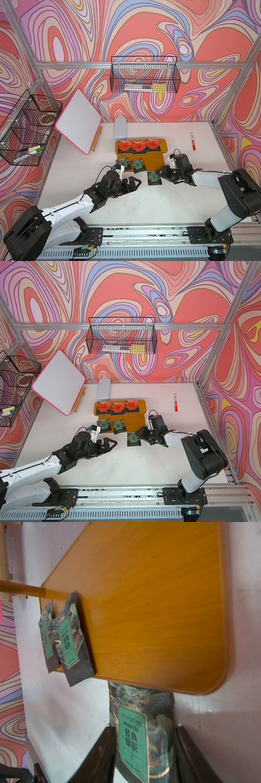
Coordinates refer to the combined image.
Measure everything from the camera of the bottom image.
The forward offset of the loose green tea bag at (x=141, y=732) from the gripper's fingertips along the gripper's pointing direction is 0.8 cm.
